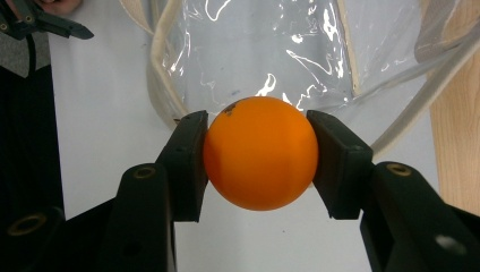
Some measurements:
From the image, the width of the orange ball is estimated at 4.2 cm.
From the viewpoint of this photo, the orange ball is 8.5 cm away.
